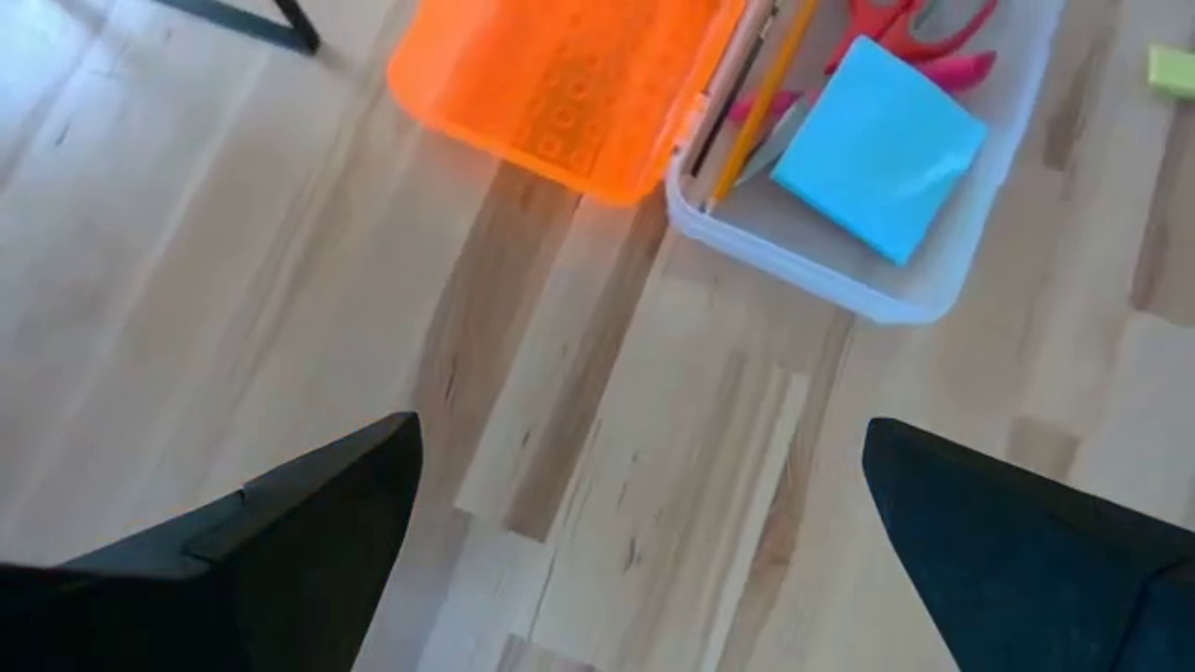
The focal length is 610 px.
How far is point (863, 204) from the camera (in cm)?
28.1
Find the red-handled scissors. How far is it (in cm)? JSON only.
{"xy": [885, 30], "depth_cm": 29.1}
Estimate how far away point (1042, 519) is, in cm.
7.0
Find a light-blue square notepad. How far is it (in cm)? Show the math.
Location: (878, 159)
Opposite edges: (835, 220), (928, 81)
Apparent span = √((928 − 835)² + (220 − 81)²) = 167 px
Actual span ≈ 7.6 cm
Distance from the camera = focal length × actual span / apparent span = 610 × 7.6 / 167 = 27.8 cm
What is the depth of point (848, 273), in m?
0.29
